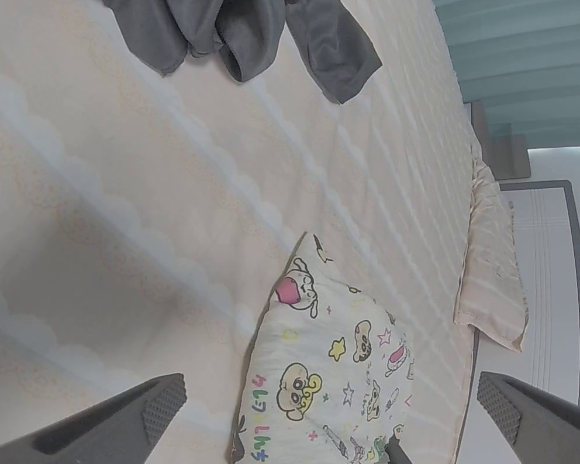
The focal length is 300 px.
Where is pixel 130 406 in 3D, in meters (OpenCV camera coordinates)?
(-0.042, 0.044, 0.068)

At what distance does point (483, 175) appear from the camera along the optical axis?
998 mm

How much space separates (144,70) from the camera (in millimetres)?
170

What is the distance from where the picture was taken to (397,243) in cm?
44.4

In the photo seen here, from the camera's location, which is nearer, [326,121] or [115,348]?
[115,348]

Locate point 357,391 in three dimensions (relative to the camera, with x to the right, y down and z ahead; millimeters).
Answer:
(63, 158, 272)

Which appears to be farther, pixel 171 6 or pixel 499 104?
pixel 499 104

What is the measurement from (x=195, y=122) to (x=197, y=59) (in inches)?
1.90

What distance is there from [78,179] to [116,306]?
7.1 centimetres

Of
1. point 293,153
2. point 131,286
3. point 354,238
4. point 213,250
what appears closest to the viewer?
point 131,286

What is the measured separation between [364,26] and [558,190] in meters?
1.408

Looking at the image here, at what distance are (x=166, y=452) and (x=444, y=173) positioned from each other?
0.759 meters

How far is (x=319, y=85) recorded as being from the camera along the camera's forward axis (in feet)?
0.990

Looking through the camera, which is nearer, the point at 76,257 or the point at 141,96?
the point at 76,257

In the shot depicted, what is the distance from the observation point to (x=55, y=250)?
0.134 meters

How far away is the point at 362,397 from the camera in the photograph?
0.279 meters

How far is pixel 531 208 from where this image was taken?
1164mm

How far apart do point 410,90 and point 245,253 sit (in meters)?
0.496

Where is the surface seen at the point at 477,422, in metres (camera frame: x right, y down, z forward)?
(0.622, 0.662, 0.804)

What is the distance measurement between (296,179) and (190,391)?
190mm

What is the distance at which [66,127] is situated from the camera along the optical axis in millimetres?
138

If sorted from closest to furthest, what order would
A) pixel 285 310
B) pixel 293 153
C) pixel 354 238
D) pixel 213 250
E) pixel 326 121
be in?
pixel 213 250 < pixel 285 310 < pixel 293 153 < pixel 326 121 < pixel 354 238

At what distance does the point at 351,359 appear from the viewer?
0.267 m
